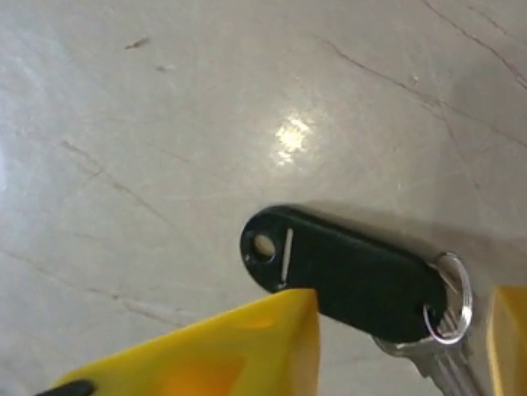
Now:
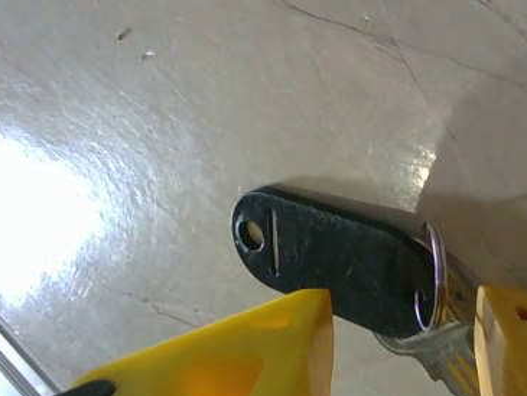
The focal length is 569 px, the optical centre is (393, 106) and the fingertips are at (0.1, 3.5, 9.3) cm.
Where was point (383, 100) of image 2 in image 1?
[418, 147]
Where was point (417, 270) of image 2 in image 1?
[430, 289]
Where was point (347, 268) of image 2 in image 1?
[361, 284]
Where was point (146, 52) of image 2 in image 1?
[164, 65]
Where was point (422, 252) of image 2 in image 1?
[435, 275]
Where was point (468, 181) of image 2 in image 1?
[484, 222]
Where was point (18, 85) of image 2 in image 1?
out of view
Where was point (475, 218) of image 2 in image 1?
[485, 252]
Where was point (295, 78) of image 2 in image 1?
[332, 116]
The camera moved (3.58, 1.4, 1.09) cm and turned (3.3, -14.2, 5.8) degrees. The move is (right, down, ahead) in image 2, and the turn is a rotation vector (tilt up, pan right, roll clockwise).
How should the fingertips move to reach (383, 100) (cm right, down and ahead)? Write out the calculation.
Same point in image 1: (418, 147)
Lens distortion: small
Without the rotation = (418, 147) rotated by (-3.3, 14.2, -5.8) degrees = (570, 172)
Shift in x = 570 - 383 = 187 px
Pixels from centre = 570 - 393 = 177 px
Depth = (focal length * move right - pixels from centre * move ahead) / shift = (569 * 3.58 - 177 * 1.09) / 187 = (2037.02 - 192.93) / 187 = 1844.09 / 187 = 9.9 cm
Right of the camera = (x - centre x) * depth / focal length = (383 - 393) * 9.9 / 569 = -0.2 cm
Down from the camera = (y - centre y) * depth / focal length = (100 - 106) * 9.9 / 569 = -0.1 cm
Offset = (right, down, depth) - fingertips = (-0.2, -0.1, 9.9) - (0.1, 3.5, 9.3) = (-0.3, -3.6, 0.6) cm
Is that point where the fingertips would close? no
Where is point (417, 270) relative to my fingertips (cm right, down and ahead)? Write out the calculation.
Same point in image 1: (430, 289)
Lens distortion: small
Without the rotation = (430, 289) rotated by (-3.3, 14.2, -5.8) degrees = (601, 324)
Shift in x = 601 - 417 = 184 px
Pixels from centre = 601 - 393 = 208 px
Depth = (focal length * move right - pixels from centre * move ahead) / shift = (569 * 3.58 - 208 * 1.09) / 184 = (2037.02 - 226.72) / 184 = 1810.3 / 184 = 9.8 cm
Right of the camera = (x - centre x) * depth / focal length = (417 - 393) * 9.8 / 569 = 0.4 cm
Down from the camera = (y - centre y) * depth / focal length = (270 - 106) * 9.8 / 569 = 2.8 cm
Offset = (right, down, depth) - fingertips = (0.4, 2.8, 9.8) - (0.1, 3.5, 9.3) = (0.3, -0.7, 0.5) cm
Is that point where the fingertips would close? maybe
